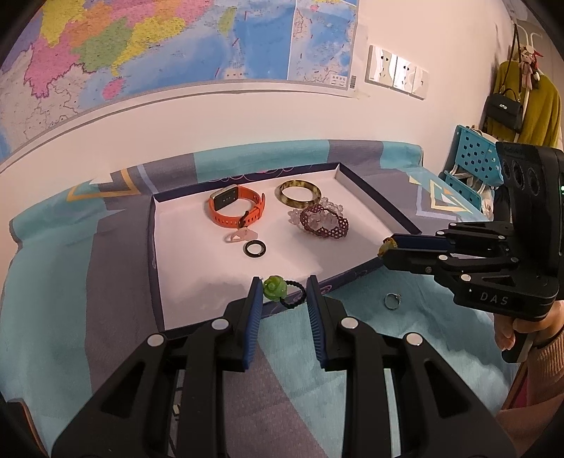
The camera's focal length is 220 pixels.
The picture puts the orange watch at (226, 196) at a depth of 27.1 centimetres.
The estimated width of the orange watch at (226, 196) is 6.8 centimetres.
